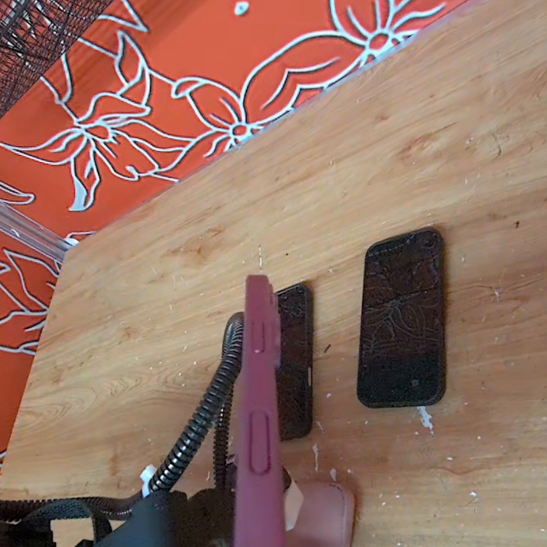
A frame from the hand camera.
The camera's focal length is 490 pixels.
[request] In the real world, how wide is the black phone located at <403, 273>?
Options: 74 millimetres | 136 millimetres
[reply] 74 millimetres
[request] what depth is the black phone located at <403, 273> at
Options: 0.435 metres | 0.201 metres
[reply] 0.435 metres
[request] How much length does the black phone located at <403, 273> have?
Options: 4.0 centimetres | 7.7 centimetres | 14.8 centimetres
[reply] 14.8 centimetres
